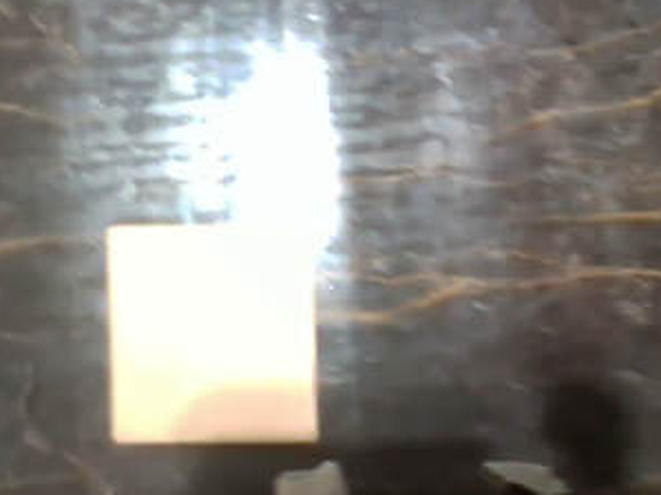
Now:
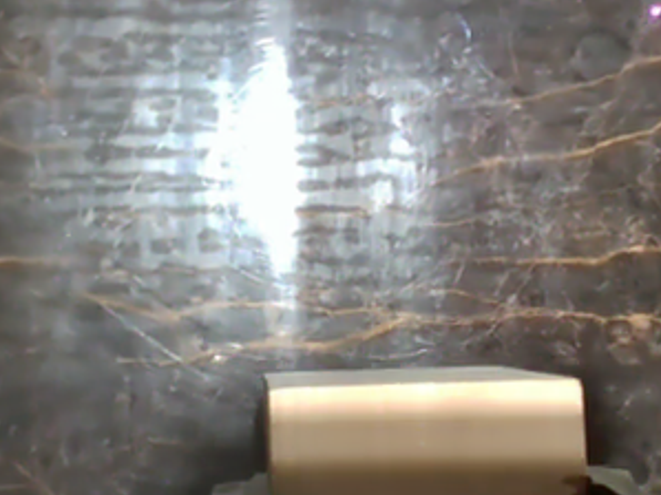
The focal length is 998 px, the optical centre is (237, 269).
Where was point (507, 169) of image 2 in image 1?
[562, 122]
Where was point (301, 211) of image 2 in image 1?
[348, 175]
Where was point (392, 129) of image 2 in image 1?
[439, 85]
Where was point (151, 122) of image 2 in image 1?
[188, 88]
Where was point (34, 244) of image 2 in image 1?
[73, 221]
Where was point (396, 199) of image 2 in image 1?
[447, 159]
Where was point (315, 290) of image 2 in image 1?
[367, 258]
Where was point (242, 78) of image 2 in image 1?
[279, 38]
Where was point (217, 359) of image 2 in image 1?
hidden
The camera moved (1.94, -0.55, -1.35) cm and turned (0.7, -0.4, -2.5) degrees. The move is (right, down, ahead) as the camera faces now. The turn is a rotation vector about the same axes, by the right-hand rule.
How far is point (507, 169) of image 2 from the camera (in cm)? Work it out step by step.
In image 1: (562, 122)
Lens distortion: small
Without the rotation = (562, 122) rotated by (-0.7, 0.4, 2.5) degrees = (575, 149)
Disparity in x = 575 - 507 = 68 px
Pixels from centre = 575 - 237 = 338 px
Depth = (focal length * move right - pixels from centre * move ahead) / disparity = (998 * 1.94 - 338 * (-1.35)) / 68 = (1936.12 - (-456.3)) / 68 = 2392.42 / 68 = 35.2 cm
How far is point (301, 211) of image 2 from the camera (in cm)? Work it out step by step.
In image 1: (348, 175)
Lens distortion: small
Without the rotation = (348, 175) rotated by (-0.7, 0.4, 2.5) degrees = (359, 192)
Disparity in x = 359 - 301 = 58 px
Pixels from centre = 359 - 237 = 122 px
Depth = (focal length * move right - pixels from centre * move ahead) / disparity = (998 * 1.94 - 122 * (-1.35)) / 58 = (1936.12 - (-164.7)) / 58 = 2100.82 / 58 = 36.2 cm
